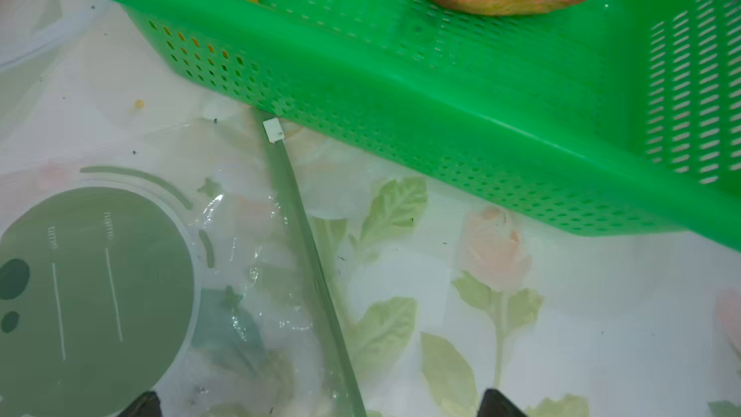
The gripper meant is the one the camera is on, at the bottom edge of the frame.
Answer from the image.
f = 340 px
From the hand camera's perspective, the small white slider @ <271, 130> is offset from the gripper centerline by 4.1 centimetres up.
